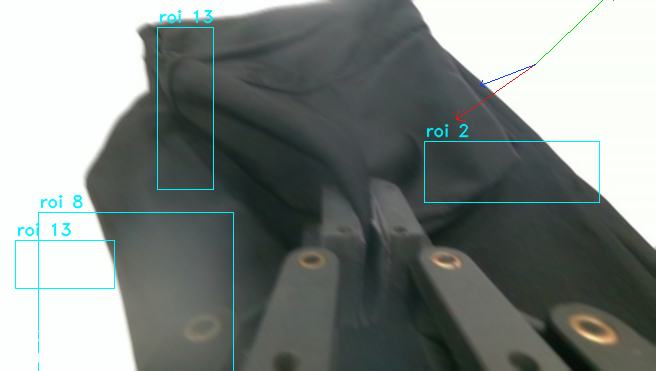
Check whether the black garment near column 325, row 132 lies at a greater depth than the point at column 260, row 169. No.
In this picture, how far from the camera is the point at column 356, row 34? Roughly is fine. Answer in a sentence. The point at column 356, row 34 has a depth from the camera of 19 cm.
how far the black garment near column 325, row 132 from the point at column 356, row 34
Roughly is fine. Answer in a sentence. The point at column 356, row 34 lies at a distance from the black garment near column 325, row 132 of about 10 cm.
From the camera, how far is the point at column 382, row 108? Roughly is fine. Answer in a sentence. From where the picture was taken, the point at column 382, row 108 is about 17 cm away.
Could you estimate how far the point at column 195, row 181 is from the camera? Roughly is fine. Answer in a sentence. The camera sees the point at column 195, row 181 at a depth of 15 cm.
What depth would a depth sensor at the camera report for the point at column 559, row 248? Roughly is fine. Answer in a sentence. The camera sees the point at column 559, row 248 at a depth of 13 cm.
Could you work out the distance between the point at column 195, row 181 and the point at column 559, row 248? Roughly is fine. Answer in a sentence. In the real scene, the point at column 195, row 181 and the point at column 559, row 248 are separated by 15 cm, point to point.
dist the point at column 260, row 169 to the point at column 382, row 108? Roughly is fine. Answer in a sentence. The 3D distance between the point at column 260, row 169 and the point at column 382, row 108 comes to 7 cm.
